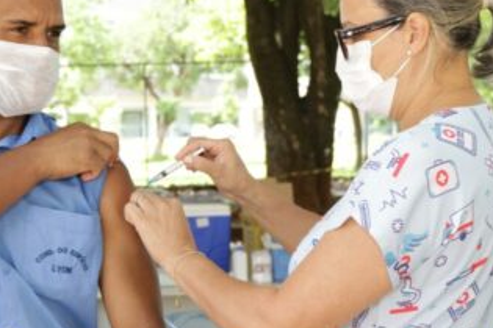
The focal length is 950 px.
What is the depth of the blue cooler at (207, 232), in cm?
419.9
